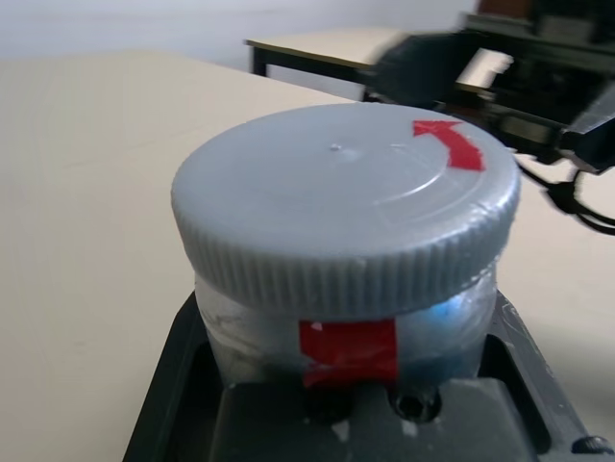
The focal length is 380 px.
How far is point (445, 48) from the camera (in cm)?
17.8
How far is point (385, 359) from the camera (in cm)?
6.0
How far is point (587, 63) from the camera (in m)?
0.160
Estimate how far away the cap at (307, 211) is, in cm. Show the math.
Actual size ≈ 5.5 cm
Edges: (174, 211), (513, 211)
Apparent size = 513 − 174 = 339 px
Distance from the camera = focal length × actual size / apparent size = 380 × 5.5 / 339 = 6.2 cm
